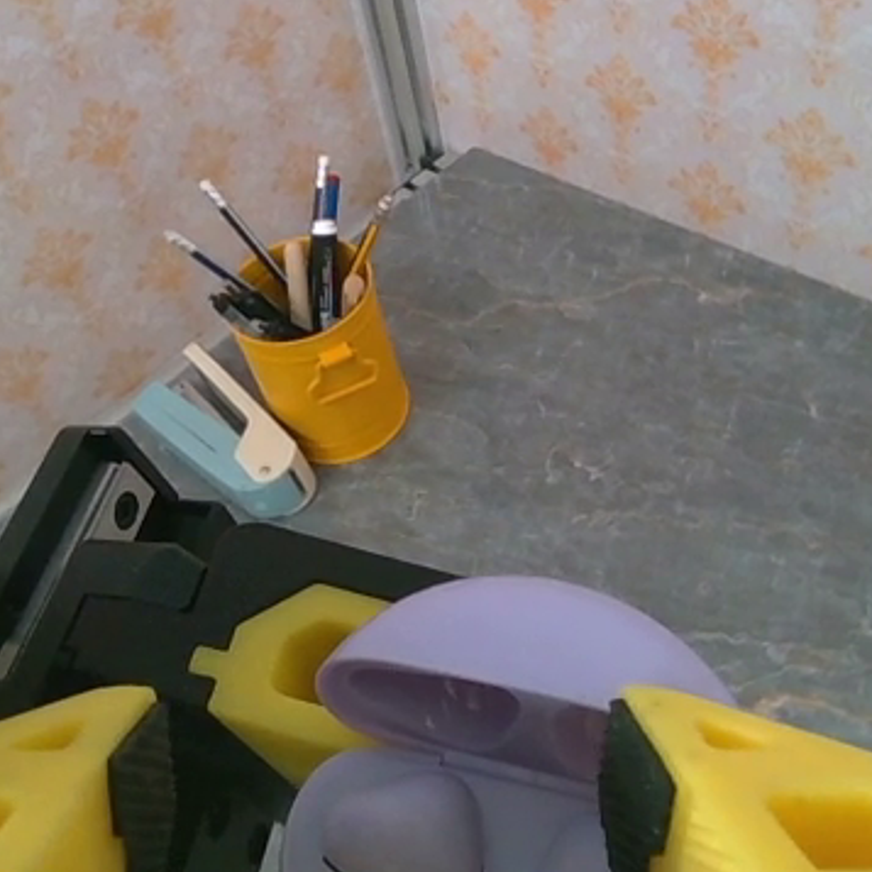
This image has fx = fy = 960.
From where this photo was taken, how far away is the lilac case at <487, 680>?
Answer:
The depth is 93mm.
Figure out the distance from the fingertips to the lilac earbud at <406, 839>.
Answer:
approx 14mm
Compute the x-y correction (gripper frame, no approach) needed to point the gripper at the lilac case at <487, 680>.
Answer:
Roughly 10mm right and 4mm up.
